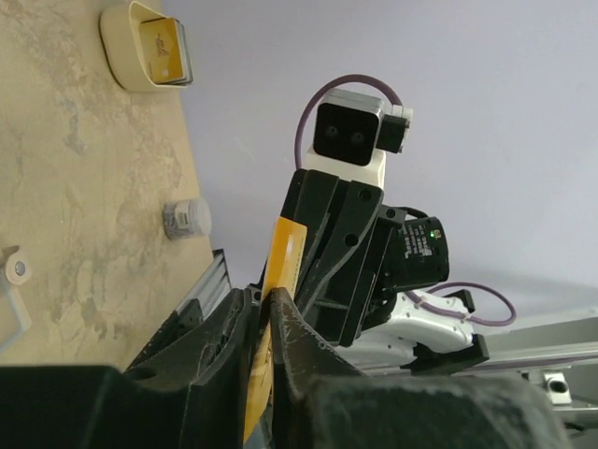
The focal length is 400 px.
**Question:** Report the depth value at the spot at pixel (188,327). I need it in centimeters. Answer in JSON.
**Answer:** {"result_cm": 58}

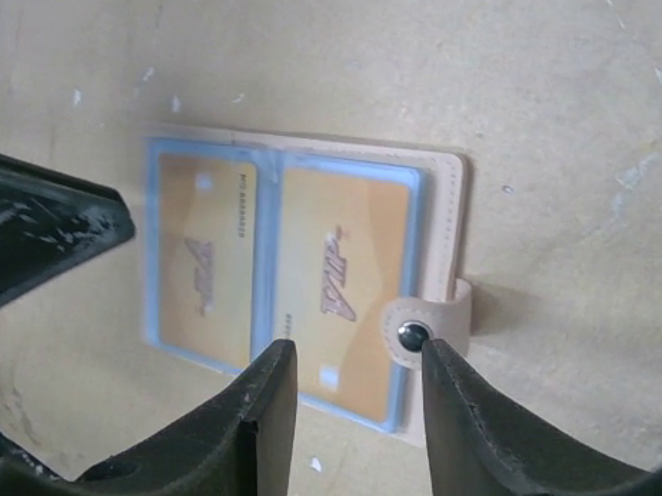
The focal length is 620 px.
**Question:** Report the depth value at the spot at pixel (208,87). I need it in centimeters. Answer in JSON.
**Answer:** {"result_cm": 26}

